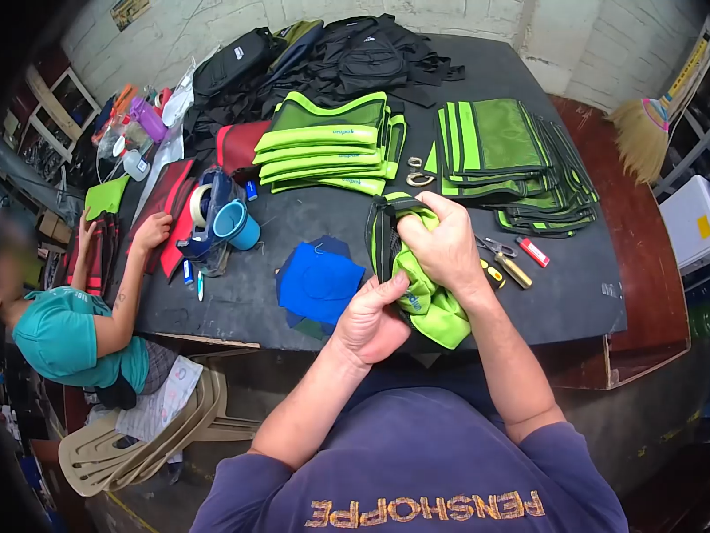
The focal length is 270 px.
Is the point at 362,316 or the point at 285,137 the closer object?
the point at 362,316

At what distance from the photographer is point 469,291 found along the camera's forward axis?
0.28 meters

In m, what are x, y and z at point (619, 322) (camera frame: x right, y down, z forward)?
(0.562, 0.115, 0.362)

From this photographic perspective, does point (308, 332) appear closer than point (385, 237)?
No

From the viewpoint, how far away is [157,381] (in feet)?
2.00

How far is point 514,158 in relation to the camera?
442 millimetres

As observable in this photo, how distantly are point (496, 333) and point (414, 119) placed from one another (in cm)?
55.6

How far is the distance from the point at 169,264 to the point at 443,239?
0.64 meters

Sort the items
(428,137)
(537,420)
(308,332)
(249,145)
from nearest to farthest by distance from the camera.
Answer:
(537,420), (308,332), (428,137), (249,145)

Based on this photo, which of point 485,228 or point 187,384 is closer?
point 485,228

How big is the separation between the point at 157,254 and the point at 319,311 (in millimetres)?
500

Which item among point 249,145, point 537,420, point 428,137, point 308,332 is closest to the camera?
point 537,420

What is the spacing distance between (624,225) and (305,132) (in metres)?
1.45

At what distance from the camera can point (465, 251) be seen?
269 mm

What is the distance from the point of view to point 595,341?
53.0cm

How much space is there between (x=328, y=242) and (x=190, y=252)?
274 mm

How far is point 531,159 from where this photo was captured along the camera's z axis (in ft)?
1.39

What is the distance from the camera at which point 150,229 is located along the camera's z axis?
53.4cm

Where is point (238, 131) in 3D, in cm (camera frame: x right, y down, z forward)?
(-34.3, -38.5, 65.8)

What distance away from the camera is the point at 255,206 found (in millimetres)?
593

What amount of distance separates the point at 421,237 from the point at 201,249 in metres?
0.42

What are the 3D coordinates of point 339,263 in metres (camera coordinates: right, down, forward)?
(-0.027, -0.006, 0.491)

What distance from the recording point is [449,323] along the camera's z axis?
0.30 metres
